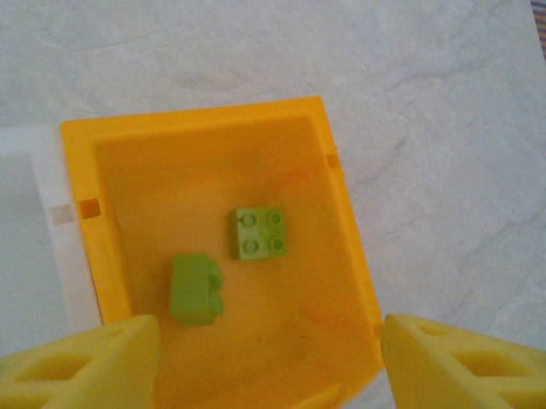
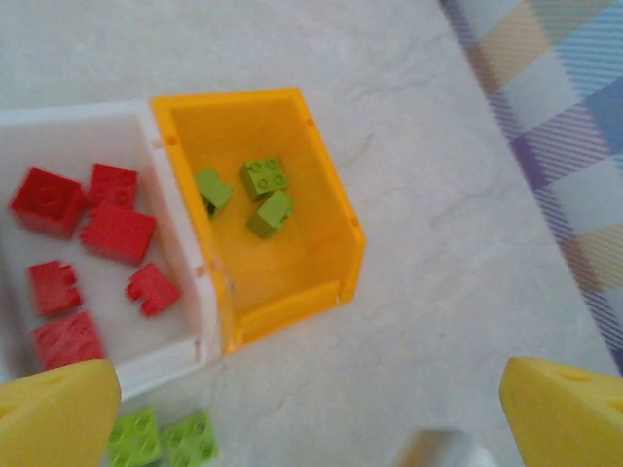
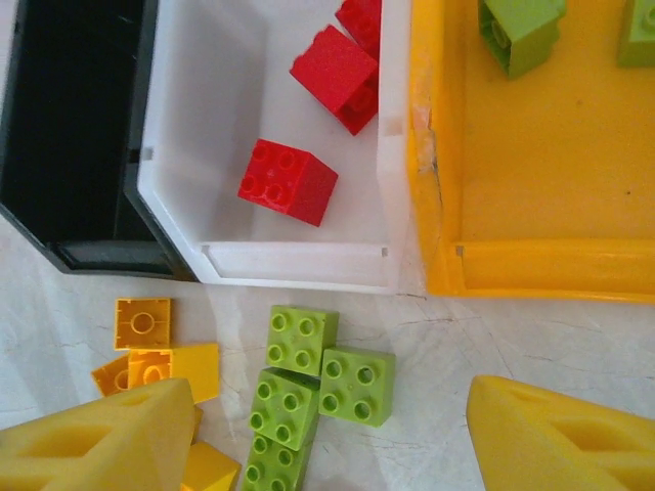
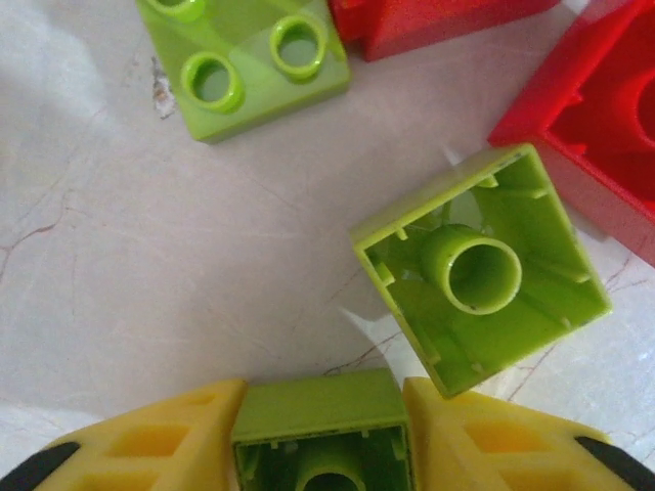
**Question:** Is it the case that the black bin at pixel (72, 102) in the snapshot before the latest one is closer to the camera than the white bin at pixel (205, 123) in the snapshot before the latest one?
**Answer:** no

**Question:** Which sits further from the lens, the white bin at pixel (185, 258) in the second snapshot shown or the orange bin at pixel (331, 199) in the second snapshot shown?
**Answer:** the orange bin

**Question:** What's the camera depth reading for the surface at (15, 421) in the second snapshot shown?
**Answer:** roughly 6.3 cm

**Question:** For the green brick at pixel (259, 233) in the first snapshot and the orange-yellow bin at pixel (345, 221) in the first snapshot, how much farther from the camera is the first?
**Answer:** roughly 4.0 cm

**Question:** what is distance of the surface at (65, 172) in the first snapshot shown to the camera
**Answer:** roughly 12.4 cm

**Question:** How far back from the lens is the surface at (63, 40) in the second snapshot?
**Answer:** roughly 32.5 cm

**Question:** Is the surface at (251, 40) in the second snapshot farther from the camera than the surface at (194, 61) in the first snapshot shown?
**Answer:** yes

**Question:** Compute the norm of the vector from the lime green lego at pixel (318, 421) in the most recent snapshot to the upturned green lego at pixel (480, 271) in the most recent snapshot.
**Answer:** roughly 4.1 cm

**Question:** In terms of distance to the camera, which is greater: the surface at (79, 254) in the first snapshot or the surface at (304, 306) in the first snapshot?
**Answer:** the surface at (304, 306) in the first snapshot

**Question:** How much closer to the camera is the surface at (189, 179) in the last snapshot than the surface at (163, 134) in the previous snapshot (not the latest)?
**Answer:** 9.7 cm

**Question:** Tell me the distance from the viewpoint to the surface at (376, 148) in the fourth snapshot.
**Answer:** roughly 8.3 cm

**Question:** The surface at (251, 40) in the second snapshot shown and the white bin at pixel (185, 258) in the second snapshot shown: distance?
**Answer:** roughly 28.5 cm

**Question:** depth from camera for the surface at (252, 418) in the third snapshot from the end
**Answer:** roughly 29.5 cm

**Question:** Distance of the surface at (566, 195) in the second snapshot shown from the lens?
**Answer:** roughly 57.4 cm

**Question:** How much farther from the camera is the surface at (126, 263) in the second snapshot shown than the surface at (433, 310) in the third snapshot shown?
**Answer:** 8.4 cm

